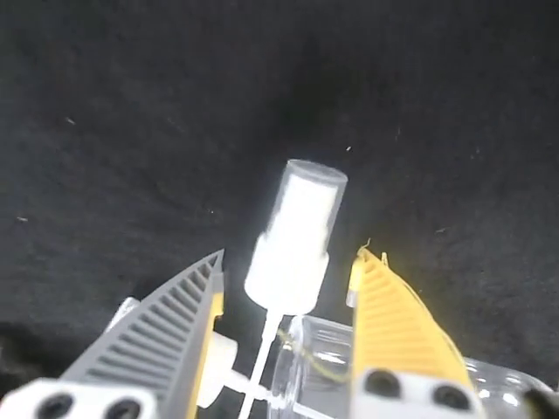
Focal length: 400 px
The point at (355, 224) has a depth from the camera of 14.1 centimetres.
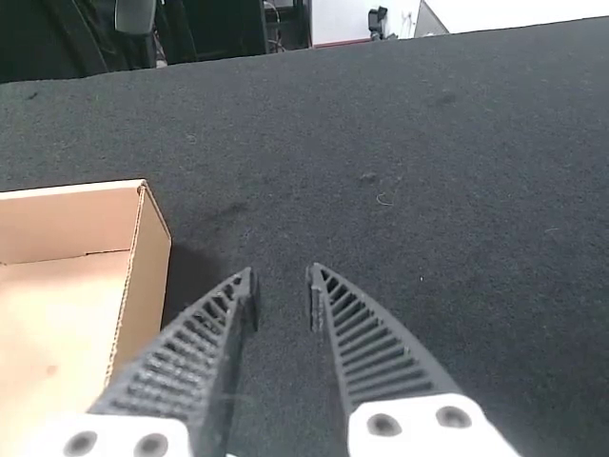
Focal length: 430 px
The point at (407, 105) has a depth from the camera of 34.7 centimetres.
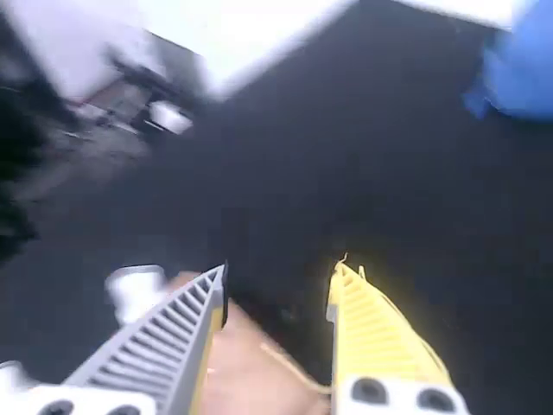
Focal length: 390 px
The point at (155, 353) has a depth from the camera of 8.9 centimetres.
